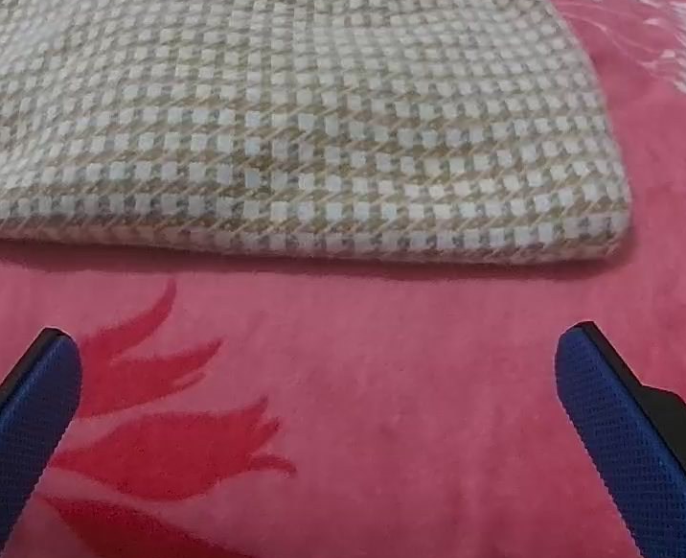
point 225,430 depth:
8 inches
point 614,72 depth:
13 inches
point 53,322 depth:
9 inches
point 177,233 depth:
10 inches
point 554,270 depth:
10 inches
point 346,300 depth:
10 inches
